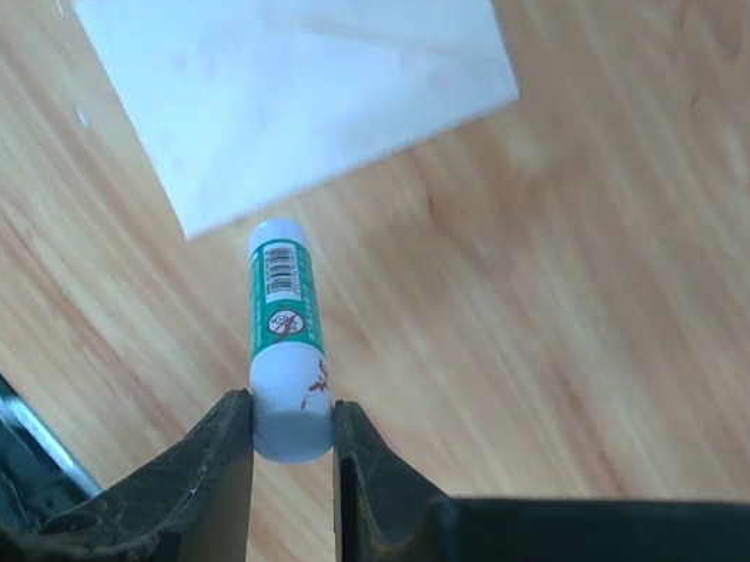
For the glue stick at [287, 375], the width is 0.017 metres.
